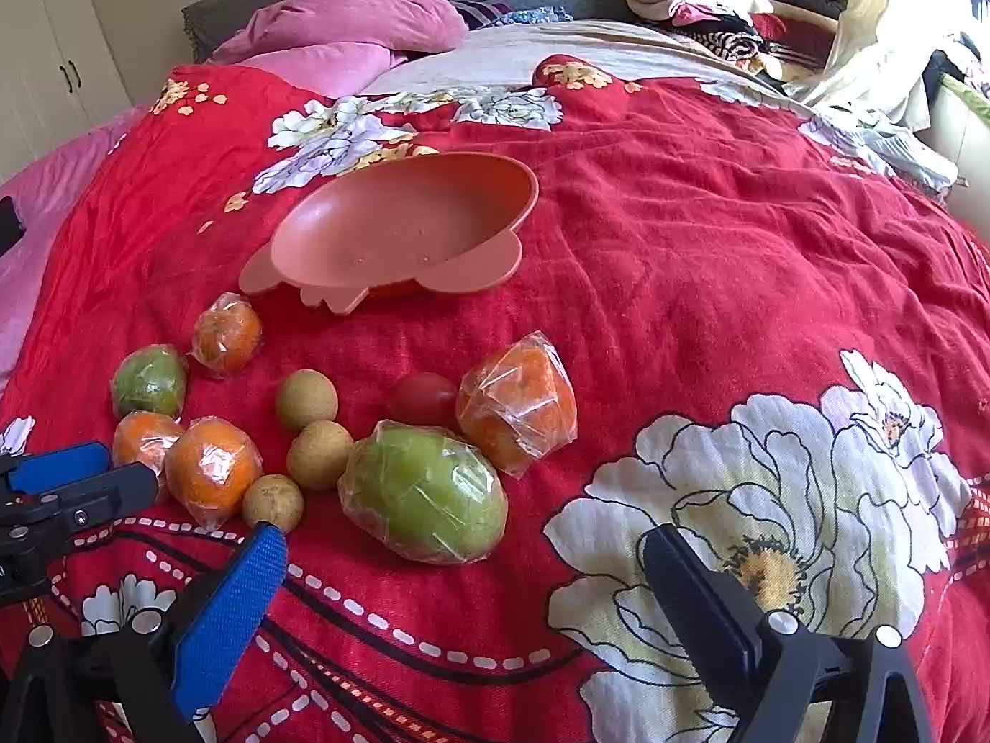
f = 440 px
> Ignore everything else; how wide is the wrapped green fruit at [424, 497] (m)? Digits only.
0.053
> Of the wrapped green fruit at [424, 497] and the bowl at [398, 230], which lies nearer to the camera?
wrapped green fruit
